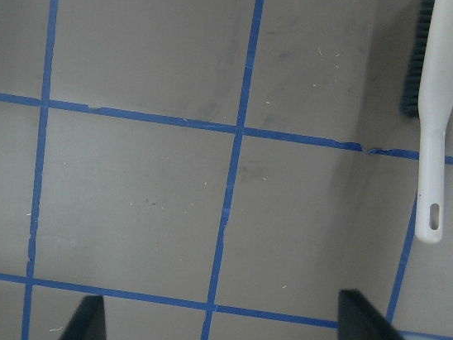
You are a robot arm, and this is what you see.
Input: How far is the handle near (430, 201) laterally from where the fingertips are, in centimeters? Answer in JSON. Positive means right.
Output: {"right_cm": 23.7}
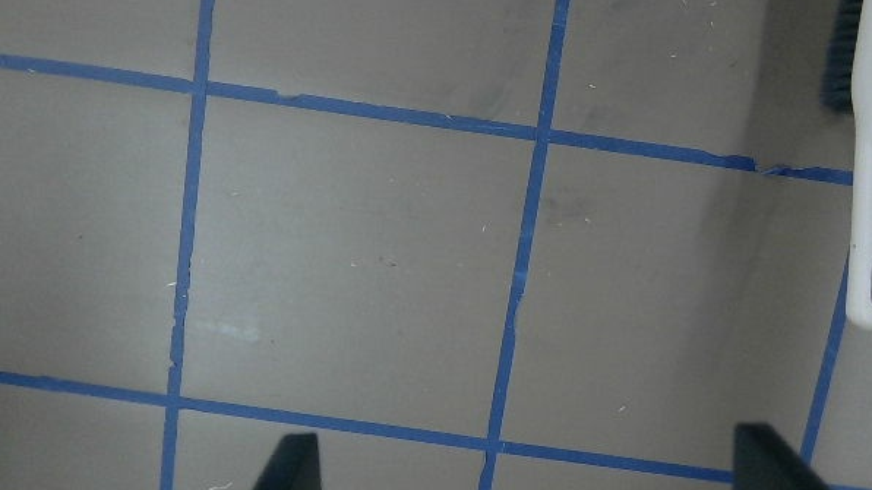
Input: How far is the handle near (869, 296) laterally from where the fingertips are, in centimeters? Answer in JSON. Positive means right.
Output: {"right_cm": 22.6}
